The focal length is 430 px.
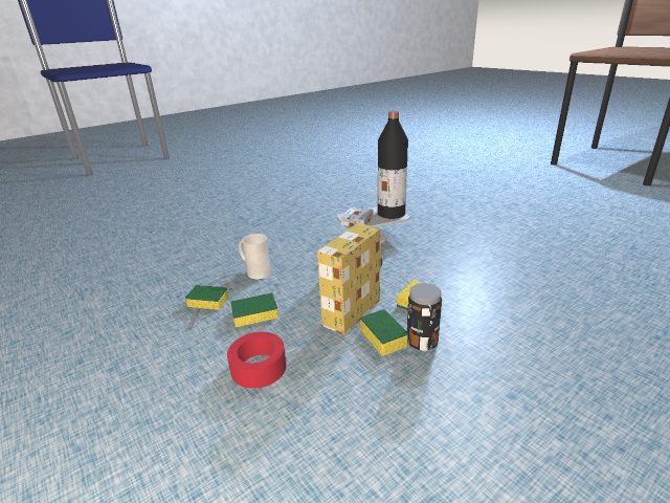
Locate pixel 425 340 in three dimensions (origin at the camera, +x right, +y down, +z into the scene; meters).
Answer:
(0.189, 0.185, 0.907)

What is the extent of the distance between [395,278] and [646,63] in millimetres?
1280

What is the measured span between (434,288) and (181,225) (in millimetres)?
1017

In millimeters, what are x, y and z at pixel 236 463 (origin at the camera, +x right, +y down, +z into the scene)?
(-162, 347, 711)

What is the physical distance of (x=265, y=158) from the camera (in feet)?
7.40

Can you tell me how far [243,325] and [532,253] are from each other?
852 millimetres

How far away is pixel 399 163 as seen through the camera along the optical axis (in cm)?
125.7

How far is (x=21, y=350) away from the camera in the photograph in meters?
0.98

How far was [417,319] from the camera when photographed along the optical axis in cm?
88.9

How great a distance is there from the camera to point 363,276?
39.00 inches

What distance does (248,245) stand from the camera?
1.17 meters

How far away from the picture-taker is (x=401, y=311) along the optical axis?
1.05 meters

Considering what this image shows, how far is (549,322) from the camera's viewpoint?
3.262 ft

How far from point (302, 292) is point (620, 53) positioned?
61.99 inches

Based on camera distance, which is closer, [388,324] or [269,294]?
[388,324]

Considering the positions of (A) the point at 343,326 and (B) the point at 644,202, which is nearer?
(A) the point at 343,326
